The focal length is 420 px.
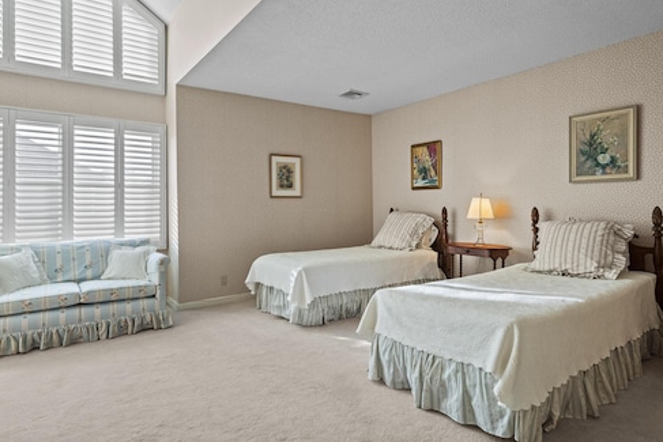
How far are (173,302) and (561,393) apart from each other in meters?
4.09

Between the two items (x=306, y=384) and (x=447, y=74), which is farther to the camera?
(x=447, y=74)

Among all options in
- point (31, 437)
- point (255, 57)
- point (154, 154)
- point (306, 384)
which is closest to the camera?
point (31, 437)

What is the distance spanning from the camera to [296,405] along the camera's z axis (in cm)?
264

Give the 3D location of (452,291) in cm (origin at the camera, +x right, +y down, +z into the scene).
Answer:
(80, 46, 280)

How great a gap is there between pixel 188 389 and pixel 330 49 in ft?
9.81

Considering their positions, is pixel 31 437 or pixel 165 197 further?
pixel 165 197

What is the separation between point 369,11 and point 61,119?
3.49 m

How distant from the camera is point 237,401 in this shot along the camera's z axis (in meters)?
2.71

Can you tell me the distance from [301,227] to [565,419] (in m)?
4.00

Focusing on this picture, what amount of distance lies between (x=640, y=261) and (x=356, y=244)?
3627 mm

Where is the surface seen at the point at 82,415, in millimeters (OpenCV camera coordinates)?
(-1471, 1145, 2584)

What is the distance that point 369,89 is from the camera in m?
5.03

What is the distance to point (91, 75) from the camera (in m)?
4.62

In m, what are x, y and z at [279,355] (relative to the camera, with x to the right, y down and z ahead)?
(-0.42, 1.09, 3.51)

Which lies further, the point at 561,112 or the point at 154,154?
the point at 154,154

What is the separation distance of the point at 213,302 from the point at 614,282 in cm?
411

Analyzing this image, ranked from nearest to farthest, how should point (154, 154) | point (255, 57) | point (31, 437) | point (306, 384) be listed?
point (31, 437) → point (306, 384) → point (255, 57) → point (154, 154)

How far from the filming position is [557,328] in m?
2.28

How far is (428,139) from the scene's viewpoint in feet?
18.1

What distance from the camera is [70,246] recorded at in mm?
4323

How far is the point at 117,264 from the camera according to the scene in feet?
14.4

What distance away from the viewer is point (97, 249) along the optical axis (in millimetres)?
4453
